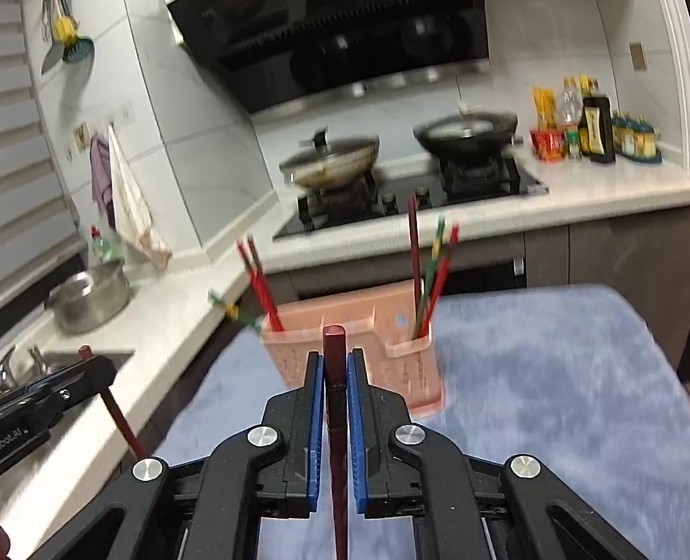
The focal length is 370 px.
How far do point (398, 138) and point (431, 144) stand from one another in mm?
339

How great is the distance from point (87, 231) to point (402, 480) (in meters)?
1.31

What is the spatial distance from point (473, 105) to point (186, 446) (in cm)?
133.1

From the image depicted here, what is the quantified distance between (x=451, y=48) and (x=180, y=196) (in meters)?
0.96

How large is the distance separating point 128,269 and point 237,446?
1196 millimetres

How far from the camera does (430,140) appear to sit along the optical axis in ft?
3.21

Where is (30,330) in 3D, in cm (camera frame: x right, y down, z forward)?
(-90.6, 15.4, 78.3)

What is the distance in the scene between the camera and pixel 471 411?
39.6 centimetres

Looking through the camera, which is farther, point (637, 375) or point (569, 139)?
point (569, 139)

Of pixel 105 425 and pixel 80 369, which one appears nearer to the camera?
pixel 80 369

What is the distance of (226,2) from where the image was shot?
802mm

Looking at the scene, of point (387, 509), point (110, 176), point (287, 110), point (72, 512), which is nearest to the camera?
point (387, 509)

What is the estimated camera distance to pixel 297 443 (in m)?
0.08

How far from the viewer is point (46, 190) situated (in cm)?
89.1

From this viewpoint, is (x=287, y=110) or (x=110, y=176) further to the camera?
(x=287, y=110)

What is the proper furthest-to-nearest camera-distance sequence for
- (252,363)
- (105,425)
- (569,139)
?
1. (569,139)
2. (252,363)
3. (105,425)

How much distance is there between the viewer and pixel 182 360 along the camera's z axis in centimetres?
63.5

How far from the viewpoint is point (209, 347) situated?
2.376 feet

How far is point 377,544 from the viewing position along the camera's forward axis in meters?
0.28

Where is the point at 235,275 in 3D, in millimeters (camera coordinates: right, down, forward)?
(-264, -10, 873)

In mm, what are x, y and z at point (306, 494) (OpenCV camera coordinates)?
(-7, 42, 64)

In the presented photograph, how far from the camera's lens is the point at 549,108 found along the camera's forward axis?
1.09m

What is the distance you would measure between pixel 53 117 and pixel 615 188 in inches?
65.69
